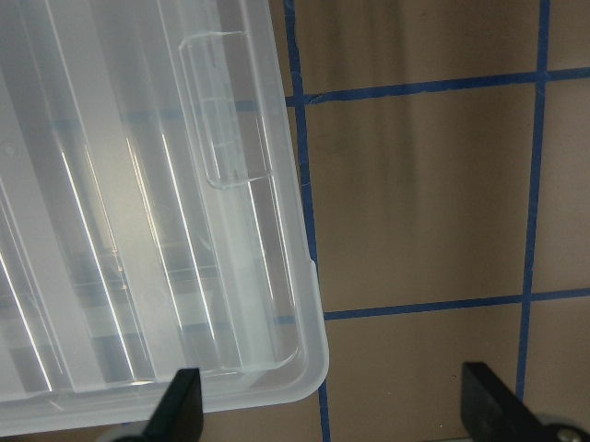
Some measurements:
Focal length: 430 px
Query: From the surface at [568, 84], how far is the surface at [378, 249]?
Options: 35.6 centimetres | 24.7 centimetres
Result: 24.7 centimetres
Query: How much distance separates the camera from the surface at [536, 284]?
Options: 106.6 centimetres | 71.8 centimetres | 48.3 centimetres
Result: 48.3 centimetres
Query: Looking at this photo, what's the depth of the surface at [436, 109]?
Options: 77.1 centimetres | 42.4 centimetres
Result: 42.4 centimetres
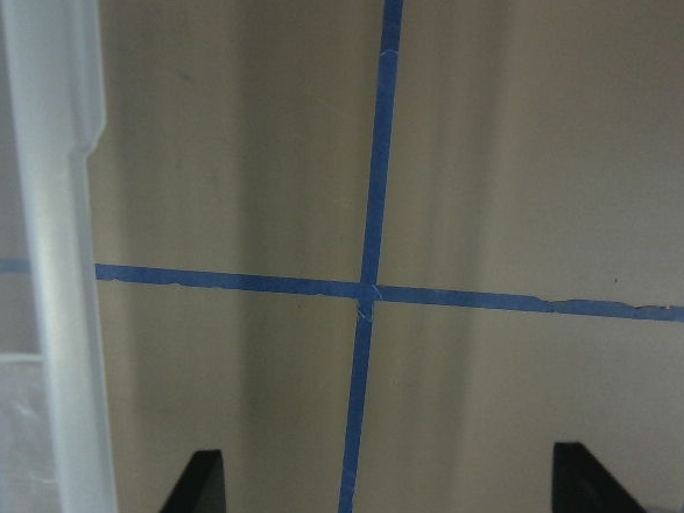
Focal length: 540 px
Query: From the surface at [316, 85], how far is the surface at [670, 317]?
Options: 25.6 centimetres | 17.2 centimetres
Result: 25.6 centimetres
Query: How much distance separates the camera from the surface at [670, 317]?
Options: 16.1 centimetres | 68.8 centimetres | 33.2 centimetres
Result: 33.2 centimetres
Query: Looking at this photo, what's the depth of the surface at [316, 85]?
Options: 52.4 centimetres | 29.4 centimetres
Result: 29.4 centimetres
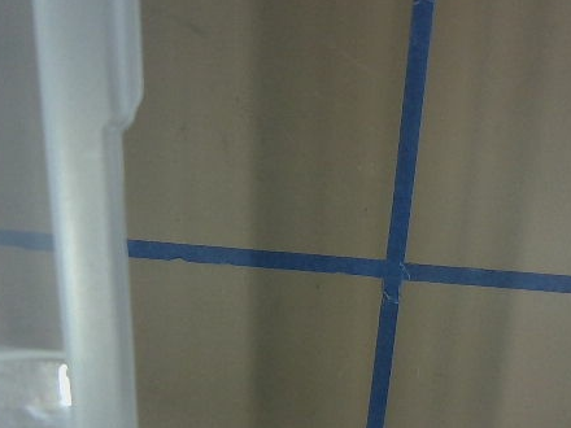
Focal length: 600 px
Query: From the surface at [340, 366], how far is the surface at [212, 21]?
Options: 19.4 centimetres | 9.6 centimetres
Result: 19.4 centimetres
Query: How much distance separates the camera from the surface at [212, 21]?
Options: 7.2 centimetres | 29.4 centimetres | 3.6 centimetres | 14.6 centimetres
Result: 29.4 centimetres
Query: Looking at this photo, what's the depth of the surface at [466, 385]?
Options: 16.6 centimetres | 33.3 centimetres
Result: 33.3 centimetres
